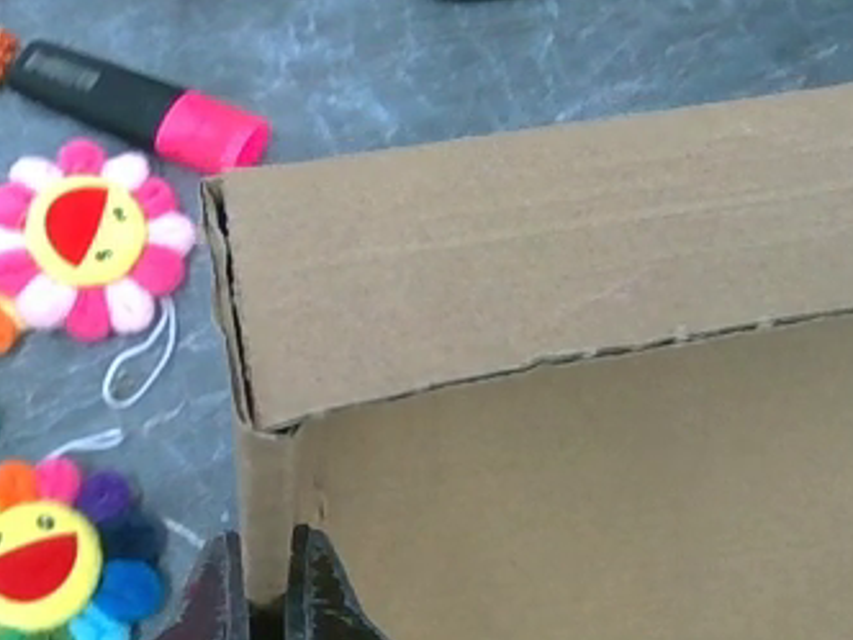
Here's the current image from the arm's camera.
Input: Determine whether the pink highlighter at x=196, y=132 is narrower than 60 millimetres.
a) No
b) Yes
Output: b) Yes
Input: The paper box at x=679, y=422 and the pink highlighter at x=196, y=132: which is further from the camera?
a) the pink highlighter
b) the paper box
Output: a) the pink highlighter
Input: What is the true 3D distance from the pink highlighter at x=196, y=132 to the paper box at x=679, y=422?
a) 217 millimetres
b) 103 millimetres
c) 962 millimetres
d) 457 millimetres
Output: a) 217 millimetres
